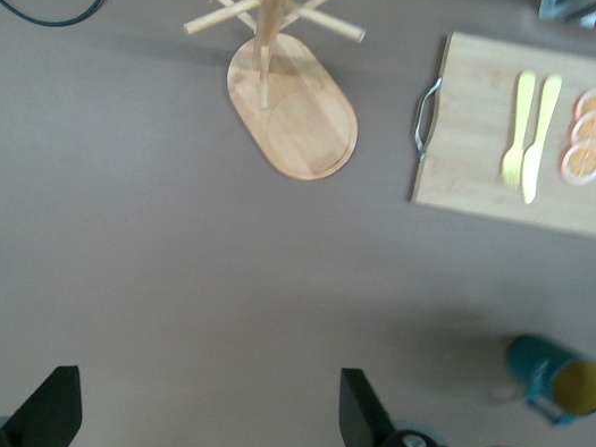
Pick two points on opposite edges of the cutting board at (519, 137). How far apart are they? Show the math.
True size ≈ 24.1 cm
Edge pixels: (504, 219), (536, 48)
Size in the image = √((536 - 504)² + (219 - 48)²) = 174 px
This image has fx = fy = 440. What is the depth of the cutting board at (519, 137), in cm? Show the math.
Depth = focal length × true size / size in the image = 440 × 24.1 / 174 = 60.9 cm
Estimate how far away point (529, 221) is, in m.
0.633
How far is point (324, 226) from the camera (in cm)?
64.6
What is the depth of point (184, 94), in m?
0.628
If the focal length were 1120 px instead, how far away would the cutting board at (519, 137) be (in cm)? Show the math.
Depth = focal length × true size / size in the image = 1120 × 24.1 / 174 = 155.1 cm
